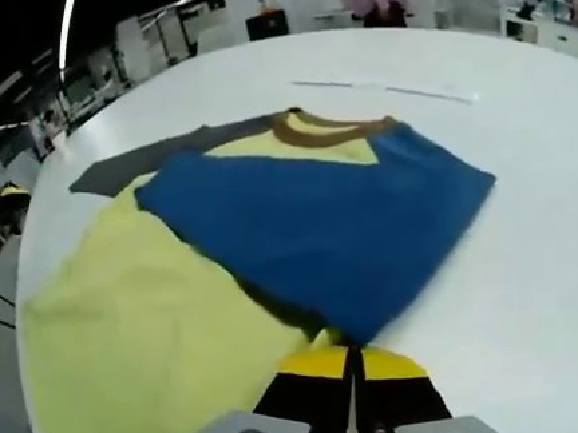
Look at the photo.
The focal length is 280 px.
The nearer to the camera, of the brown collar at pixel x=320, y=126 and the thin pale strip at pixel x=384, y=90, is the brown collar.
The real-world distance between the dark grey sleeve at pixel x=150, y=159 and the point at x=226, y=364 is approximately 334 millimetres.
The distance of the garment at pixel x=170, y=313 from the thin pale strip at pixel x=384, y=90 is about 346 millimetres.
Measured from the camera, the farther of the point at x=392, y=14 and the blue sleeve at pixel x=317, y=222 is the point at x=392, y=14.
As far as I can tell, the point at x=499, y=222 is 141 millimetres from the camera.
